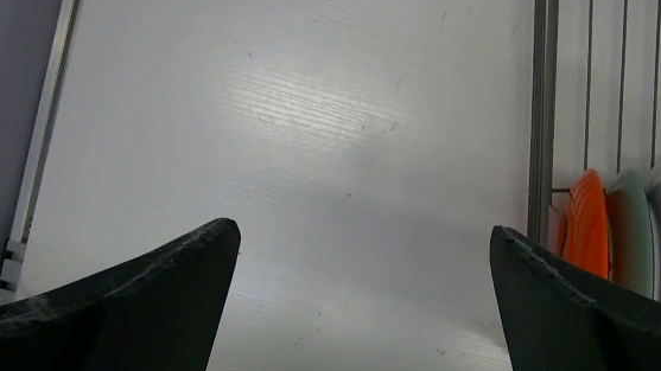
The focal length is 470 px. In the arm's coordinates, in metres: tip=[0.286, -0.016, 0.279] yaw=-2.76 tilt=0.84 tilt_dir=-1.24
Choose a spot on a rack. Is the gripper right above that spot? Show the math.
Rack: pixel (647, 40)
Spot straight below the gripper: (360, 186)
Gap right in the picture ≈ 0.254 m
Gap up in the picture ≈ 0.130 m
Picture right, in the arm's axes = (cos(yaw), sin(yaw)) = (cos(-2.76), sin(-2.76)) = (-0.928, -0.372)
Picture up, in the arm's axes = (-sin(yaw), cos(yaw)) = (0.372, -0.928)
Move = gap right × picture right + gap up × picture up = 0.254 × (-0.928, -0.372) + 0.130 × (0.372, -0.928) = (-0.187, -0.215) m
Target = tip + move = (0.286, -0.016) + (-0.187, -0.215) = (0.099, -0.231) m
Distance to move = √((-0.187)² + (-0.215)²) = 0.285 m
Lined up (within 0.02 m)? 0.285 ≥ 0.02, so no
